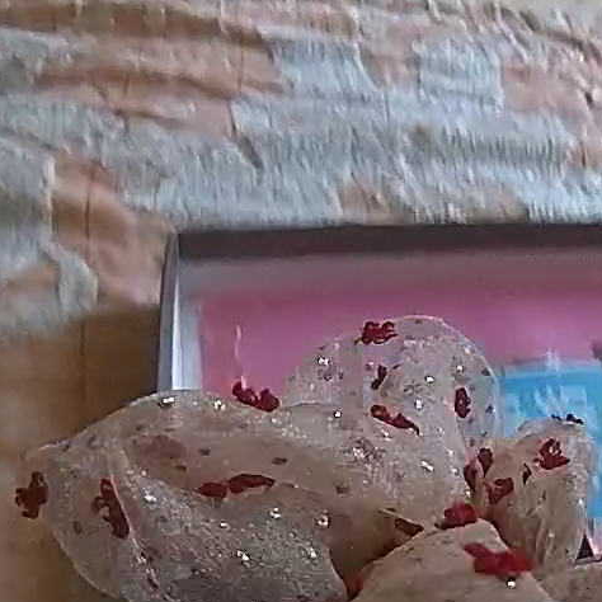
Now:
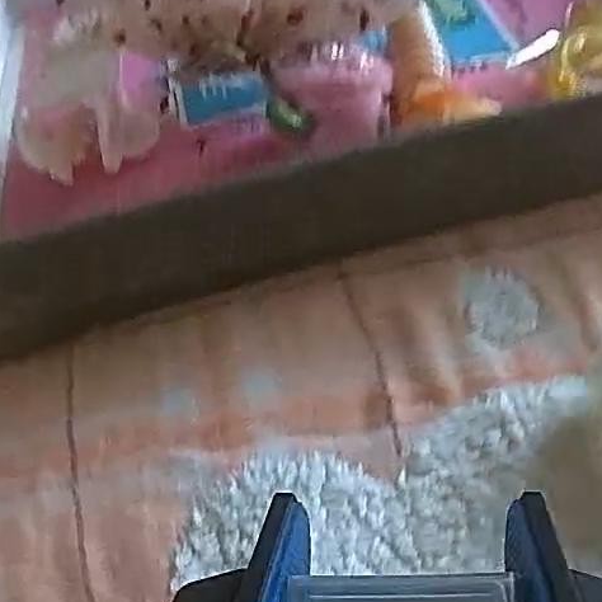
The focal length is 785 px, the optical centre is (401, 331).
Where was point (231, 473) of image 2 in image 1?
out of view
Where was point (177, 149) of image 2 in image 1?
hidden
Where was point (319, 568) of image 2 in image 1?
out of view
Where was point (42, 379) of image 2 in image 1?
out of view
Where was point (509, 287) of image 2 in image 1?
out of view
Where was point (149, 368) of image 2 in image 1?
out of view
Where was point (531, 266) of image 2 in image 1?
out of view
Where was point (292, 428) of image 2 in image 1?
out of view
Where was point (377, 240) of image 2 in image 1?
out of view
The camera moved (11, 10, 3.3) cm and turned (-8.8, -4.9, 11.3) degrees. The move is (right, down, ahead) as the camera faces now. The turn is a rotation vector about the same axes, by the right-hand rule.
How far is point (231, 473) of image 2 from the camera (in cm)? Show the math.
Same point in image 1: out of view, so can't triangulate
Estimated depth ≈ 17.4 cm
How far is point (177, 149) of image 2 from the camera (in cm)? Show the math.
Same point in image 1: hidden, so can't triangulate
Estimated depth ≈ 24.3 cm
